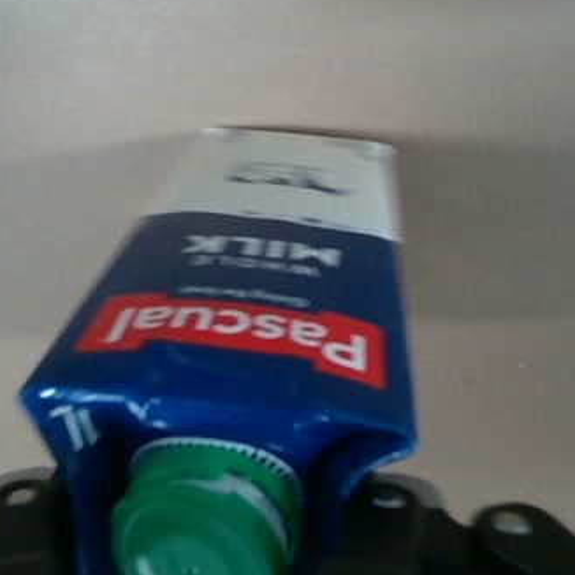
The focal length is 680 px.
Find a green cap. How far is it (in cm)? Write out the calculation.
Location: (204, 556)
Edge pixels: (111, 529), (298, 529)
Size in pixels = 298 - 111 = 187 px
Actual size ≈ 3.1 cm
Depth = focal length * actual size / size in pixels = 680 * 3.1 / 187 = 11.3 cm
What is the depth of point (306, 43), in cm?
27.5
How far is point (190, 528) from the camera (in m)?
0.108
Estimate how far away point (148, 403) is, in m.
0.112
